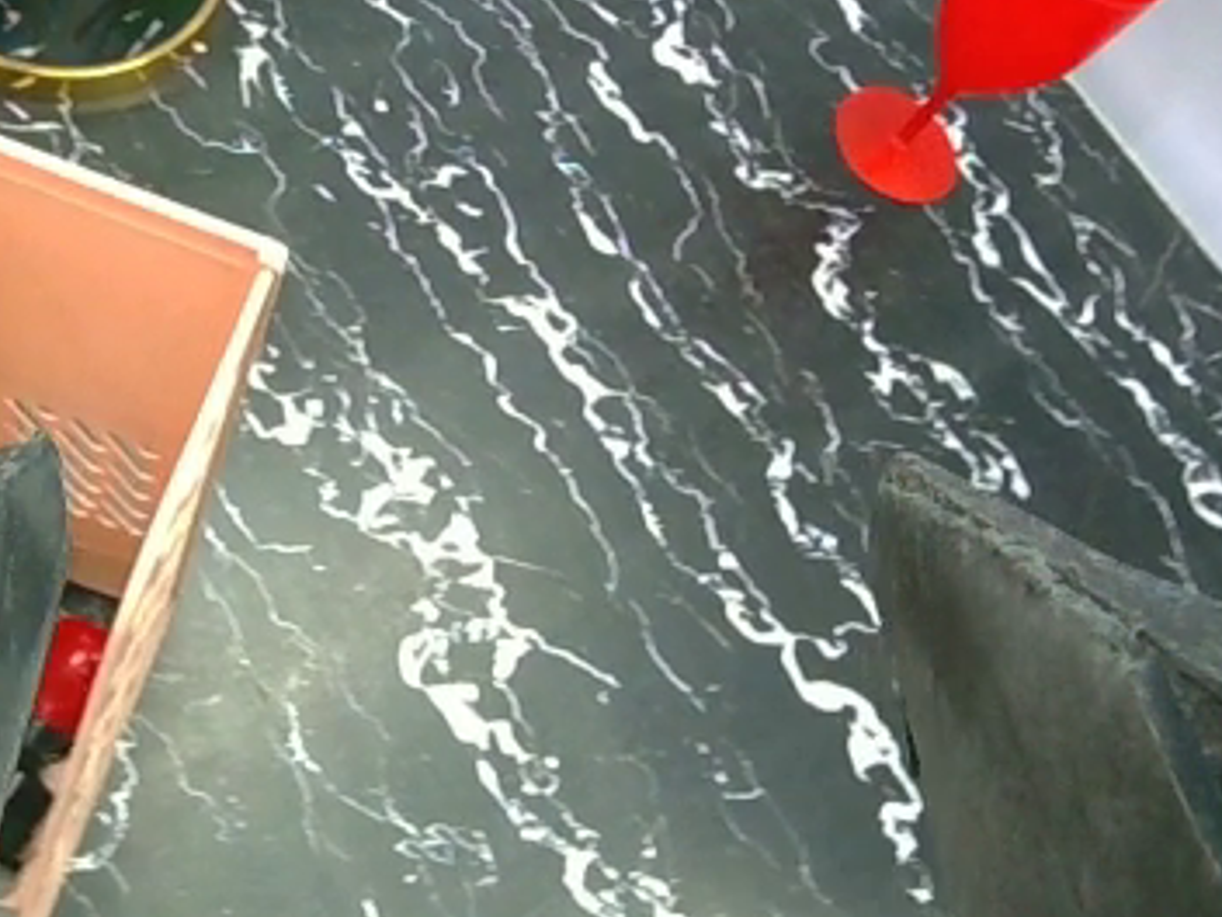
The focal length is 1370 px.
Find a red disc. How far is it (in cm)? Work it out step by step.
Position in the image: (907, 171)
Opposite edges: (866, 88), (924, 203)
Span in pixels = sqrt((924 - 866)^2 + (203 - 88)^2) = 129 px
Actual span: about 7.3 cm
Depth = focal length * actual span / span in pixels = 1370 * 7.3 / 129 = 77.5 cm
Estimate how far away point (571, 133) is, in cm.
68.5
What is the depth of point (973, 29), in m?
0.634
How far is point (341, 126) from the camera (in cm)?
64.7
